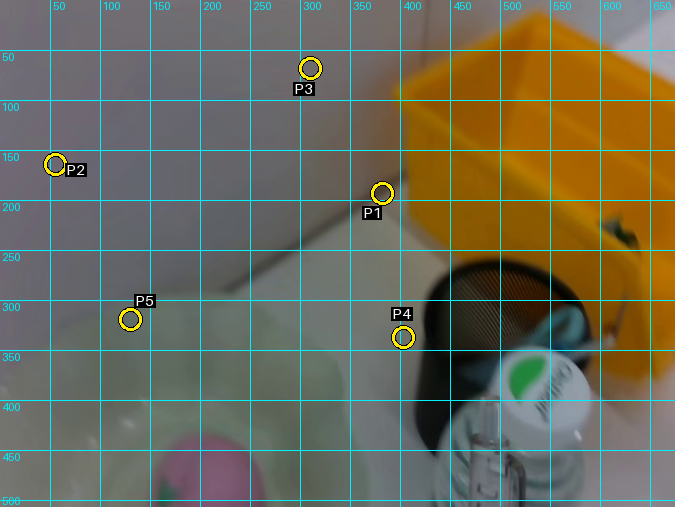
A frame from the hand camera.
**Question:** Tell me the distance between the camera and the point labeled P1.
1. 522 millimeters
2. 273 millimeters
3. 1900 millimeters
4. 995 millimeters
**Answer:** 1

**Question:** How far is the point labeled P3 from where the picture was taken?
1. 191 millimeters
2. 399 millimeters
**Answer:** 2

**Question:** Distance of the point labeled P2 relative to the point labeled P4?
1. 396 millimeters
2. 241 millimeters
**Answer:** 2

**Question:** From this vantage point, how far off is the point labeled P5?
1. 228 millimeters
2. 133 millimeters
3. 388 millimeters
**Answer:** 3

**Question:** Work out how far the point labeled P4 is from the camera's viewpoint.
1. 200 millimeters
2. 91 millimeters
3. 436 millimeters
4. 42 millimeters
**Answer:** 3

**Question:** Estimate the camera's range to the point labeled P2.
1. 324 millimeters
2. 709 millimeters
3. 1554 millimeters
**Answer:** 1

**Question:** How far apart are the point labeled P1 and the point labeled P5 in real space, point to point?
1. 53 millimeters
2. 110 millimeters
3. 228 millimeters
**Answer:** 3

